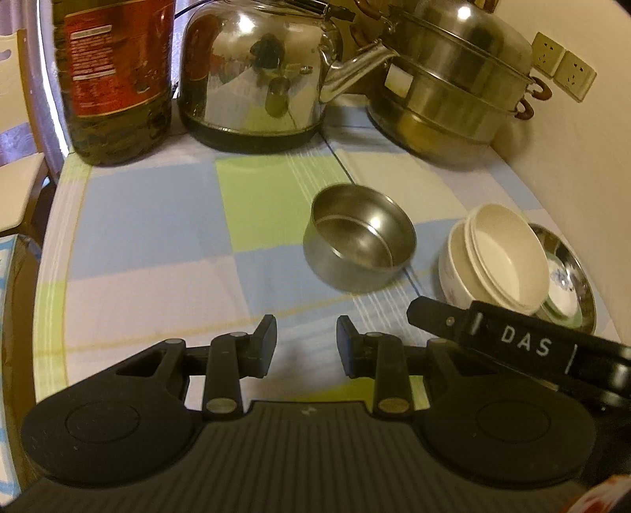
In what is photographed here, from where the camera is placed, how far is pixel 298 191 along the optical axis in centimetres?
35.9

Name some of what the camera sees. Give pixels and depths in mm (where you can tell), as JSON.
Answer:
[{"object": "small white flowered dish", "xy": [564, 292]}, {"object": "stacked steamer pot", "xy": [454, 87], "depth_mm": 345}, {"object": "oil bottle", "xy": [118, 79], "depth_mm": 231}, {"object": "small steel bowl", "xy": [357, 239], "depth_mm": 330}, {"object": "steel kettle", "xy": [252, 75], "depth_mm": 302}]

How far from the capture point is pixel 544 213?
19.24 inches

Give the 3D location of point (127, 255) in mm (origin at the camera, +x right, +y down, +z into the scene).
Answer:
(-180, 6, 252)

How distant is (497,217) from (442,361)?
26.6cm

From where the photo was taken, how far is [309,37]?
0.291 meters

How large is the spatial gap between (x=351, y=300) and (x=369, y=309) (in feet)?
0.066

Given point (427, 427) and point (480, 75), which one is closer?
point (427, 427)

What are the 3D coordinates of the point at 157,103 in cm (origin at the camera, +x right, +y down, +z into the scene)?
(-19.0, -18.5, 30.1)

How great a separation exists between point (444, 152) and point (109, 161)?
0.505 metres

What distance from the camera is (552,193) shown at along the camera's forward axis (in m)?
0.479

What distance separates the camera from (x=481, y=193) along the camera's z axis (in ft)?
1.485

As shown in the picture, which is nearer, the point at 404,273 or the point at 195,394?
the point at 195,394

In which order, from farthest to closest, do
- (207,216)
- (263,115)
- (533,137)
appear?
(533,137) → (263,115) → (207,216)

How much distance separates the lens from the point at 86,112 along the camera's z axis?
238 mm

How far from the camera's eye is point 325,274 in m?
0.281

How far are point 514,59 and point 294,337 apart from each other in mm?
494

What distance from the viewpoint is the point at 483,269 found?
0.712ft
